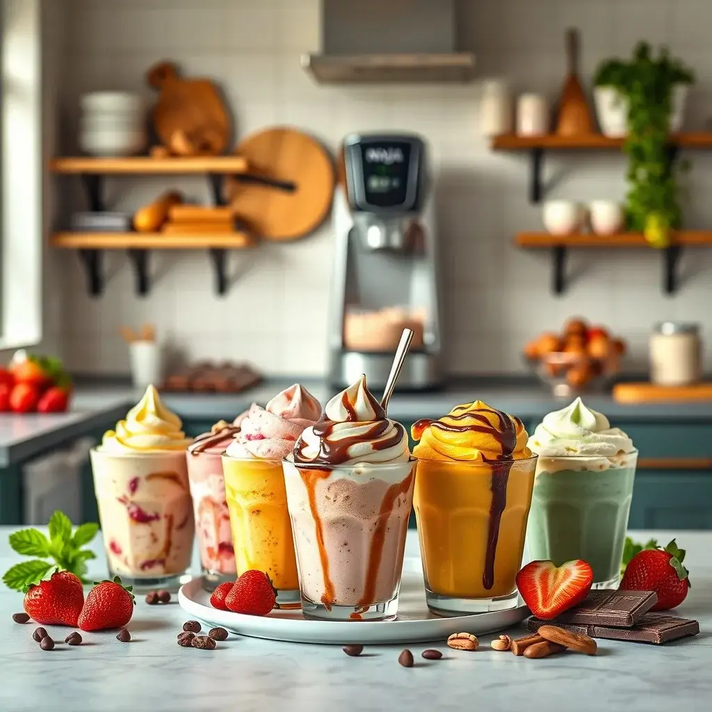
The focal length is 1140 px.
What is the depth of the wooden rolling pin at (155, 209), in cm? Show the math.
Opposite edges: (133, 229), (183, 197)
Real size ≈ 16.9 cm
Size in the image = sqrt((183 - 133)^2 + (229 - 197)^2) = 59 px
Depth = focal length * real size / size in the image = 1140 * 16.9 / 59 = 326.5 cm
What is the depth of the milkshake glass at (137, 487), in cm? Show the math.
Opposite edges: (149, 385), (158, 588)
Real size ≈ 18.2 cm
Size in the image = sqrt((158 - 149)^2 + (588 - 385)^2) = 203 px
Depth = focal length * real size / size in the image = 1140 * 18.2 / 203 = 102.2 cm
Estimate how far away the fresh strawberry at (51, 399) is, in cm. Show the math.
Opposite edges: (38, 401), (69, 401)
Real size ≈ 7.2 cm
Size in the image = 69 - 38 = 31 px
Depth = focal length * real size / size in the image = 1140 * 7.2 / 31 = 264.8 cm
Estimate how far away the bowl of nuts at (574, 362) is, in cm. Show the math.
Opposite edges: (540, 377), (610, 331)
Real size ≈ 22.4 cm
Size in the image = sqrt((610 - 540)^2 + (377 - 331)^2) = 84 px
Depth = focal length * real size / size in the image = 1140 * 22.4 / 84 = 304.0 cm
